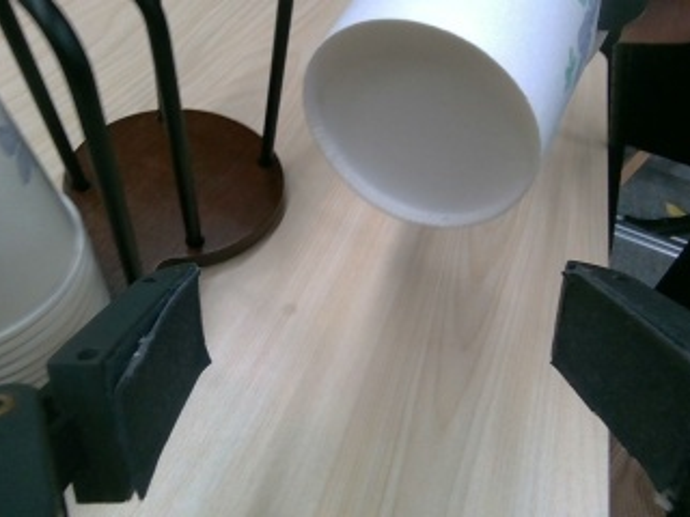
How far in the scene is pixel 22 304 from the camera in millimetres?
126

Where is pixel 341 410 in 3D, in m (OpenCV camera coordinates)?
(-0.001, 0.061, 0.189)

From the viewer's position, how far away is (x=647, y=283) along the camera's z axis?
1202 mm

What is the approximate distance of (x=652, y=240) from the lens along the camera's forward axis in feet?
4.260

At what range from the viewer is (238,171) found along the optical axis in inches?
9.61

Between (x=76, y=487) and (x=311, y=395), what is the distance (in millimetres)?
127

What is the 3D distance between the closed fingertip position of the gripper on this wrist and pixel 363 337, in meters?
0.101

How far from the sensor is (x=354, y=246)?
0.795 feet

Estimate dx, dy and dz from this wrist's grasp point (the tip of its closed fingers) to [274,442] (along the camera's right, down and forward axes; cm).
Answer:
(-3.4, 6.2, 6.3)

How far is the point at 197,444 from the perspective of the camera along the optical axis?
6.73 inches

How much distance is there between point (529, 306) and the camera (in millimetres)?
239

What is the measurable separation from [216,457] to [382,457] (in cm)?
6.3

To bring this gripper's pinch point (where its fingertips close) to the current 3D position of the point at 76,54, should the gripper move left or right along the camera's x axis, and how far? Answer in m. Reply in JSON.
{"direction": "left", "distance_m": 0.069}

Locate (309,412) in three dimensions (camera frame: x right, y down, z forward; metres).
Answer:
(-0.014, 0.061, 0.186)

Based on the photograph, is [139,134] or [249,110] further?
[249,110]

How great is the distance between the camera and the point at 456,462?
0.606 feet

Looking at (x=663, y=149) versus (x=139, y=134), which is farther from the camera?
(x=663, y=149)

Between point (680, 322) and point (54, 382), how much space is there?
91mm

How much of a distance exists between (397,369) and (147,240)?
0.411 ft

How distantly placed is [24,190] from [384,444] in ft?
0.489

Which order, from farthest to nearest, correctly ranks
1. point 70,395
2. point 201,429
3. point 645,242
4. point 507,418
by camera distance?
point 645,242 → point 507,418 → point 201,429 → point 70,395

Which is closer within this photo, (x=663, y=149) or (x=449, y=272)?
(x=449, y=272)

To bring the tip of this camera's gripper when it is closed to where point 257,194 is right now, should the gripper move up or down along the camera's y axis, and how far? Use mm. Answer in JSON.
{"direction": "up", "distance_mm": 40}

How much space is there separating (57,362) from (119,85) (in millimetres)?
275

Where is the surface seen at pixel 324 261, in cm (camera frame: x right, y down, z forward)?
(-1.0, 0.2, 23.3)

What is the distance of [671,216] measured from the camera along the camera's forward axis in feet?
4.599

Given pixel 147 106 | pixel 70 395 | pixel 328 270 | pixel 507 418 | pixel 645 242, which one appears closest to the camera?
pixel 70 395
